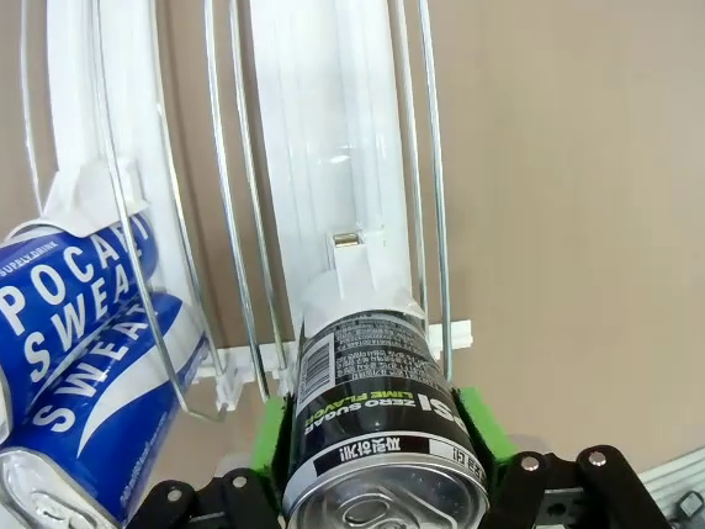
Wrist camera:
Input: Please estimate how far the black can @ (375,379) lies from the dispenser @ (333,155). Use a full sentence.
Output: Measured in 3D, the distance from the black can @ (375,379) to the dispenser @ (333,155) is 124 mm.
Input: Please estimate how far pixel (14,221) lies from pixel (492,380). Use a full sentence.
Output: Measured in 3D, the distance from pixel (14,221) to pixel (492,380) is 309 mm.
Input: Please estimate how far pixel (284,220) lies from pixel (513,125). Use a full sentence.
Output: Measured in 3D, the distance from pixel (284,220) to pixel (513,125) is 127 mm.
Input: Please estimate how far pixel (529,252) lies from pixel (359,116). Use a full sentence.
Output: Measured in 3D, the distance from pixel (529,252) to pixel (359,116) is 118 mm.
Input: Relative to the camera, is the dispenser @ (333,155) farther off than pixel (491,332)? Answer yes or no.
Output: no
